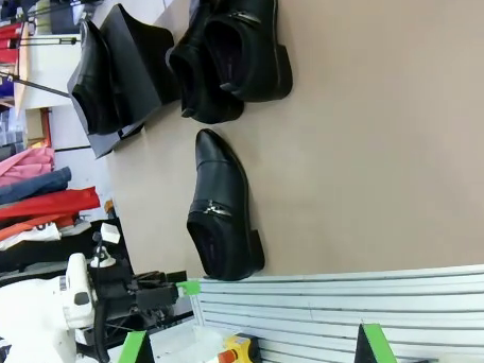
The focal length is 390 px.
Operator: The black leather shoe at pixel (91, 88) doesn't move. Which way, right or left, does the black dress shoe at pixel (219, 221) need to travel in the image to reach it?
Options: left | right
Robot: left
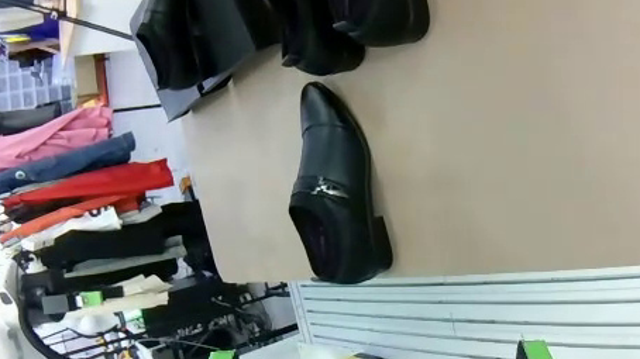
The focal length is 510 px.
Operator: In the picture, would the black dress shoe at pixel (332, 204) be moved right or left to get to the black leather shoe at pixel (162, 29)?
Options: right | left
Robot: left
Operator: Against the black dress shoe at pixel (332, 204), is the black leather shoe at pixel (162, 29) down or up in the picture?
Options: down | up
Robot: up
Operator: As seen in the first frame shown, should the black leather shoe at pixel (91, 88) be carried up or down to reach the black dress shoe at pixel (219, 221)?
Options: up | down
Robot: down
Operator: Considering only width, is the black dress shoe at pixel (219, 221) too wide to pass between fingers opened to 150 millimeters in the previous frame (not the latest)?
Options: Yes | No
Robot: No
